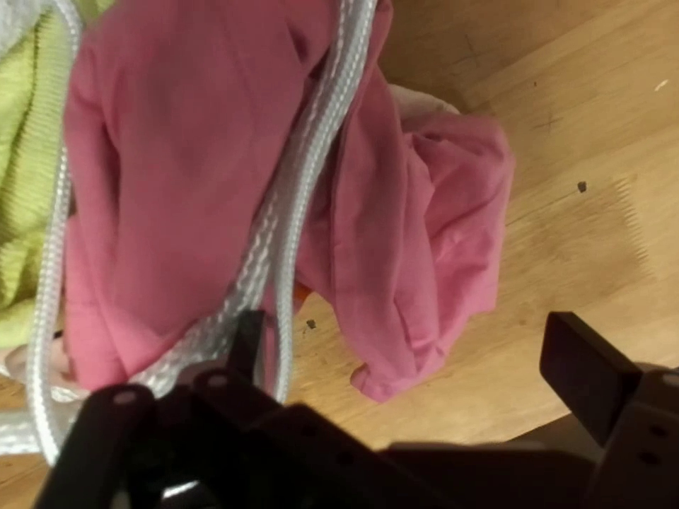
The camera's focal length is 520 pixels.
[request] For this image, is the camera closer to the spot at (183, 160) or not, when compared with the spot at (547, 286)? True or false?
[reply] true
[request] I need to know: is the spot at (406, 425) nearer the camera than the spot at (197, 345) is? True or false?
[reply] false
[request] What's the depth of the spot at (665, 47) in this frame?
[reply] about 25.1 cm
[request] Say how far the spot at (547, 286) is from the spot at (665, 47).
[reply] about 13.1 cm
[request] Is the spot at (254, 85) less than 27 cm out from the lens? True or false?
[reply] true
